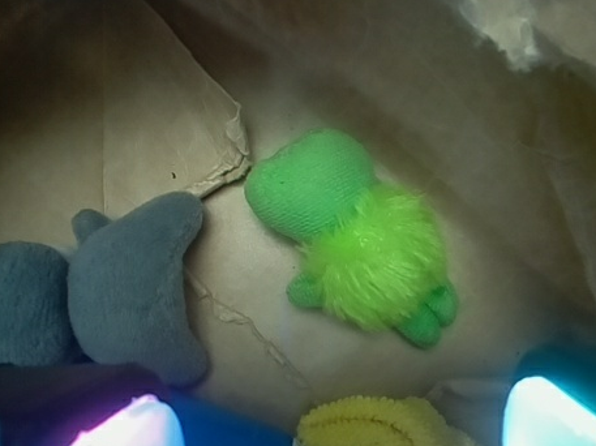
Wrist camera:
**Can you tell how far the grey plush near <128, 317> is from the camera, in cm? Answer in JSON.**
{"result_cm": 11.2}

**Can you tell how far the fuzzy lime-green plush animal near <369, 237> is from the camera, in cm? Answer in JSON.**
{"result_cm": 11.8}

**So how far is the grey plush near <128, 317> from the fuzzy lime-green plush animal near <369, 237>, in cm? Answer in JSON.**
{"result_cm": 6.8}

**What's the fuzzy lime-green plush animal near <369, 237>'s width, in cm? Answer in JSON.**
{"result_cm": 4.1}

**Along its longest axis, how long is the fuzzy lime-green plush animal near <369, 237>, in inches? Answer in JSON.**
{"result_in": 2.4}

